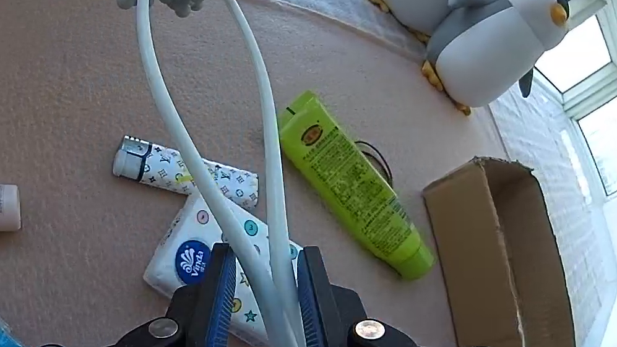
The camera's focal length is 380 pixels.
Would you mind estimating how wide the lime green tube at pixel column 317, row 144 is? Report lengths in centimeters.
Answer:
4.3 cm
